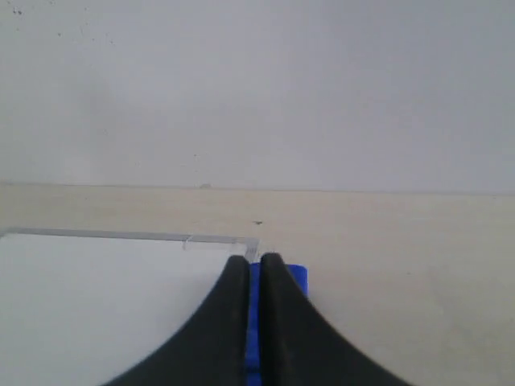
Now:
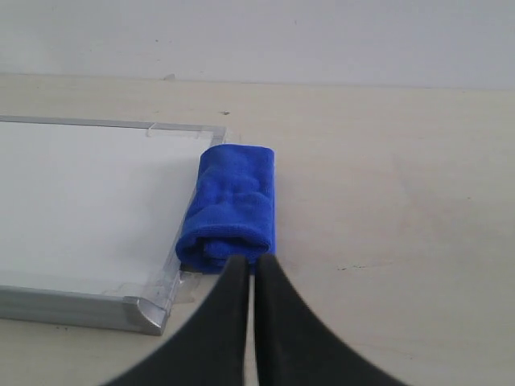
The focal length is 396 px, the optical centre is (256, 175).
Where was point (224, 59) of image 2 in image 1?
[257, 169]
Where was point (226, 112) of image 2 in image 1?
[259, 222]
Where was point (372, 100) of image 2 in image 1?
[402, 208]
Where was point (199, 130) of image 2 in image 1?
[234, 242]
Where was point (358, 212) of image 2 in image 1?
[397, 338]
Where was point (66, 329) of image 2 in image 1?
out of view
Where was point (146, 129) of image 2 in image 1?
[183, 242]
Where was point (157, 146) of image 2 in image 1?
[193, 260]
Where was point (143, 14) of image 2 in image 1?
[184, 133]
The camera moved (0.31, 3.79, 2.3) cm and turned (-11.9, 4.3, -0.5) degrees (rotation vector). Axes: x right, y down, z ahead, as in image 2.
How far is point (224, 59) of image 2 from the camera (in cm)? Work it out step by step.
Same point in image 1: (257, 169)
Lens distortion: small
Without the rotation = (257, 169) rotated by (11.9, -4.3, 0.5) degrees = (227, 85)
Parallax in y = 85 − 59 = 26 px
Pixels from centre = 85 − 175 = -90 px
Depth = (focal length × move down − pixels from centre × move ahead) / parallax = (396 × 3.79 − (-90) × 2.3) / 26 = (1500.84 − (-207)) / 26 = 1707.84 / 26 = 65.7 cm
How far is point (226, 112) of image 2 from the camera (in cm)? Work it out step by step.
Same point in image 1: (259, 222)
Lens distortion: small
Without the rotation = (259, 222) rotated by (11.9, -4.3, 0.5) degrees = (229, 139)
Parallax in y = 139 − 112 = 27 px
Pixels from centre = 139 − 175 = -36 px
Depth = (focal length × move down − pixels from centre × move ahead) / parallax = (396 × 3.79 − (-36) × 2.3) / 27 = (1500.84 − (-82.8)) / 27 = 1583.64 / 27 = 58.7 cm
